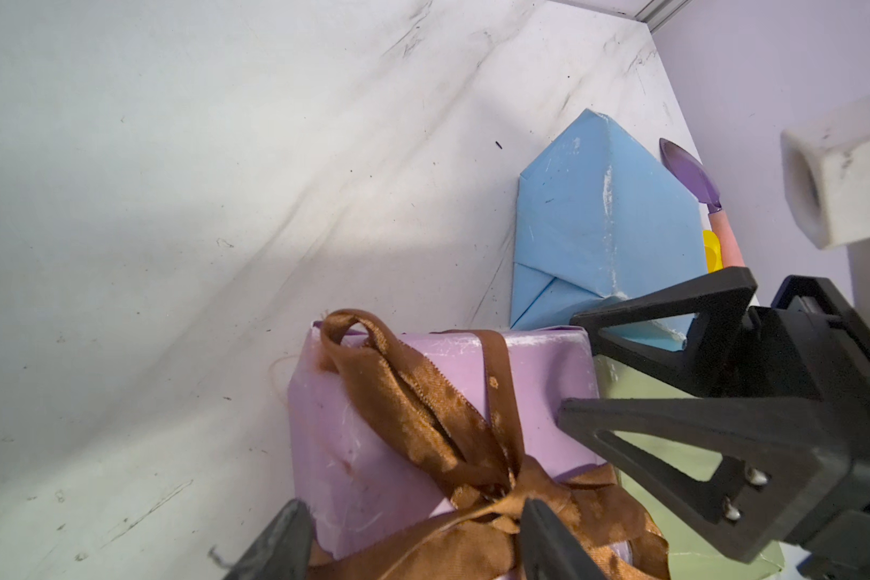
1. Are the gripper fingertips closer than 0.3m to the light blue box @ (601, 222)?
Yes.
